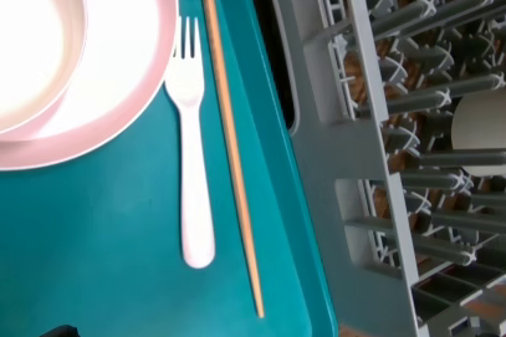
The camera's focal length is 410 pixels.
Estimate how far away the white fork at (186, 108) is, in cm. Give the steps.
Actual size ≈ 16.2 cm
Edge pixels: (180, 18), (197, 267)
Apparent size = √((197 − 180)² + (267 − 18)²) = 250 px
Distance from the camera = focal length × actual size / apparent size = 410 × 16.2 / 250 = 26.6 cm
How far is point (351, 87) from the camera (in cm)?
24.5
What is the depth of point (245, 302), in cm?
29.7
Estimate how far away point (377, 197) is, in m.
0.258
